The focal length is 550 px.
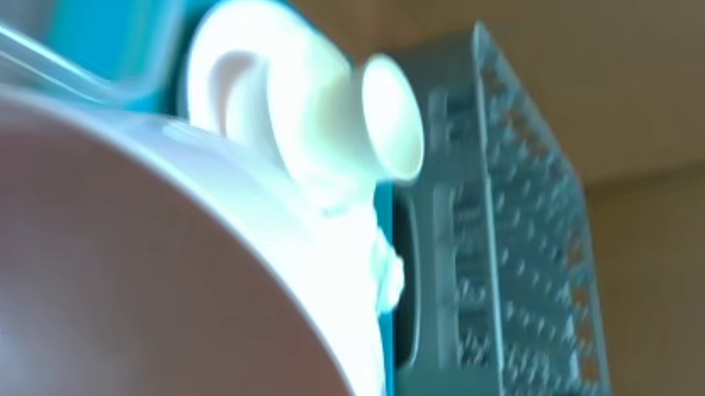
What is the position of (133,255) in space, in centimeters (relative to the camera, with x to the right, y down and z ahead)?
(-4.4, 1.2, 11.4)

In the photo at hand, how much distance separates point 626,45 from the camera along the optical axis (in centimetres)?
70.9

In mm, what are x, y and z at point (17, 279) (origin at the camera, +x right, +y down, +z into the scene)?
(-69, 17, 116)

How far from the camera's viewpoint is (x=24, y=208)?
0.358 feet

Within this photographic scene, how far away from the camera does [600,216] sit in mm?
1099

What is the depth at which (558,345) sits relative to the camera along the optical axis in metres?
0.698

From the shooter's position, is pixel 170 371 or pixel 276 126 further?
pixel 276 126

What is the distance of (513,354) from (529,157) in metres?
0.262

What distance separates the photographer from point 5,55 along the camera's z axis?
0.241m

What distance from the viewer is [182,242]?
4.36 inches

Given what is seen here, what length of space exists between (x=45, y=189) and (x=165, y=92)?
0.216m

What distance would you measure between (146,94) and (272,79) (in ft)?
0.221

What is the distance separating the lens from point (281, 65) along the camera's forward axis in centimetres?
33.1

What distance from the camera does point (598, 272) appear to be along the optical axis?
3.524ft

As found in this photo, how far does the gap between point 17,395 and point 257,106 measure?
0.221 m

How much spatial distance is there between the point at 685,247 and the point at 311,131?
940 millimetres

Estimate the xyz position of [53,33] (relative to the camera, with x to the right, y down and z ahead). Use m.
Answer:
(-0.134, -0.074, 0.259)

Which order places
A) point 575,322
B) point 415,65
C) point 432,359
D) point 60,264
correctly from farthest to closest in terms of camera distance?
point 575,322, point 415,65, point 432,359, point 60,264

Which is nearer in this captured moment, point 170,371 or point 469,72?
point 170,371

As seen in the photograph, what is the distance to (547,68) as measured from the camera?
76.3cm

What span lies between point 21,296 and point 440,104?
435 millimetres

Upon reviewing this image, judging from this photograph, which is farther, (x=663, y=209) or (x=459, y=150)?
(x=663, y=209)

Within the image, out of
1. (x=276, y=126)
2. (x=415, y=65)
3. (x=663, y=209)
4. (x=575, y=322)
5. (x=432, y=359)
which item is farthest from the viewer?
(x=663, y=209)
